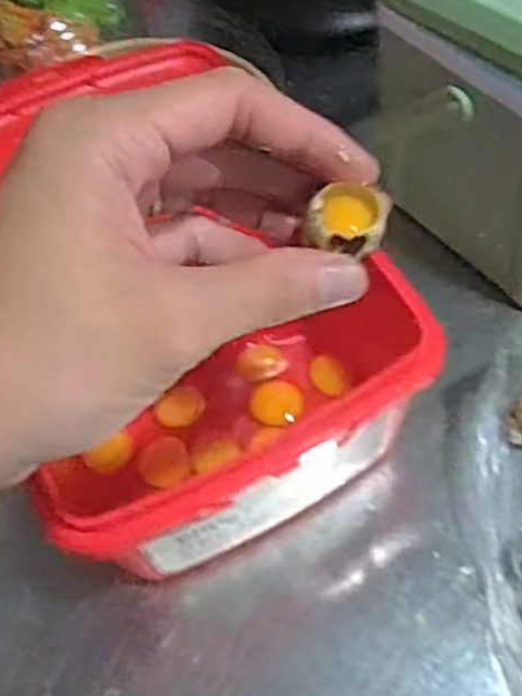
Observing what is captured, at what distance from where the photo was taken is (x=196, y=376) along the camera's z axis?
396 millimetres

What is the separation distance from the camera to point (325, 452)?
371 millimetres

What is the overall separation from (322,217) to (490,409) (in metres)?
0.15

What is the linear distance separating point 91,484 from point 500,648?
18.4 cm

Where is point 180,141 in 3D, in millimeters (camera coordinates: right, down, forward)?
(-21, -56, 222)

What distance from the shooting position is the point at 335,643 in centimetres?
33.6

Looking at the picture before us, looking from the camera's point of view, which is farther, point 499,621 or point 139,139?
point 499,621

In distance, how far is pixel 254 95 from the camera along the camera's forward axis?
8.95 inches

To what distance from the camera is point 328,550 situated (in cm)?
35.8

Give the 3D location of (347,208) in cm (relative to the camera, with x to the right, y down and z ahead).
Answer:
(2.6, -4.1, 23.9)

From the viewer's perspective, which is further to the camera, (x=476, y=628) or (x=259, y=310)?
(x=476, y=628)

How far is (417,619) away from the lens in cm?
33.7

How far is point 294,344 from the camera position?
0.40 m

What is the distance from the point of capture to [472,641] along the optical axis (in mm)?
327

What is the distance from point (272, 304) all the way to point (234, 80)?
62 mm

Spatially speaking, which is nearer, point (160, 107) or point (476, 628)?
point (160, 107)

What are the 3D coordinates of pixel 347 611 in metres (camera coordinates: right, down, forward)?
(0.037, 0.110, 0.342)

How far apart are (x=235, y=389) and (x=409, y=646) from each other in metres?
0.14

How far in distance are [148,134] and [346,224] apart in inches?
2.43

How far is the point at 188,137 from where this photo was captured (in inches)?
8.80

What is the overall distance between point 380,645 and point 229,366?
144 millimetres
